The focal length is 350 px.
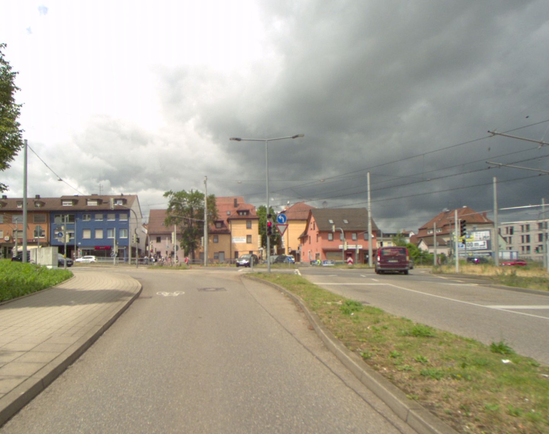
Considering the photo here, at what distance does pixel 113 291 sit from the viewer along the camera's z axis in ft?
40.9

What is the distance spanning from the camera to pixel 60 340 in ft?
17.8

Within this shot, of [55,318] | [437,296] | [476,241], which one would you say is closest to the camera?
[55,318]

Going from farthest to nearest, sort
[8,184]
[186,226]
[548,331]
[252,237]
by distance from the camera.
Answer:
[252,237] > [186,226] > [8,184] > [548,331]

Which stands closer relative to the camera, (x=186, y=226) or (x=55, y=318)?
(x=55, y=318)

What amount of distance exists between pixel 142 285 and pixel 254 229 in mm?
47822

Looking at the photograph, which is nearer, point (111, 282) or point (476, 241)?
point (111, 282)

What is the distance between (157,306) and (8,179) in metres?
5.46

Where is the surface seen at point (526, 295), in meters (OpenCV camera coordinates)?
(8.29, 2.80, 13.85)

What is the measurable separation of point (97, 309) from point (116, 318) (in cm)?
138

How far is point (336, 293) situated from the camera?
14.0 m

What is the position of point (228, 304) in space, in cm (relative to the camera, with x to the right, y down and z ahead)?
(-150, 271, 1063)

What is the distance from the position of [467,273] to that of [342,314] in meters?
19.6

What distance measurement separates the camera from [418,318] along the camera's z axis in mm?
9046

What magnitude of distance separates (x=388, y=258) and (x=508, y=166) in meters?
7.52

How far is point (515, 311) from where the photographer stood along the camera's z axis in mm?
10392

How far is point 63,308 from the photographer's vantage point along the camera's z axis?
8.49m

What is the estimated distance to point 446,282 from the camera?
1901 cm

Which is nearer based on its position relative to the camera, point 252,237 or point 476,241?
point 252,237

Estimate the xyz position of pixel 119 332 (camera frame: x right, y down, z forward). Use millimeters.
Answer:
(-3337, 2448, 6789)

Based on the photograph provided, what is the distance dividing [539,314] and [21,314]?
1291 cm

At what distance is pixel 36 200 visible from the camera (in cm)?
5674

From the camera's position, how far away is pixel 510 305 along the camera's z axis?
11405 millimetres
